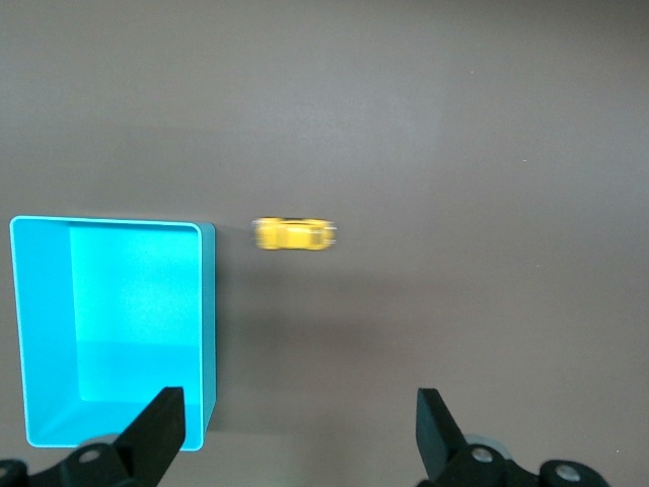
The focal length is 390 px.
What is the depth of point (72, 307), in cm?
60.6
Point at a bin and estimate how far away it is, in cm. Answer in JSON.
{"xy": [207, 303], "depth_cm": 54.5}
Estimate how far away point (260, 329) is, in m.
0.62
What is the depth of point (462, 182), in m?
0.59
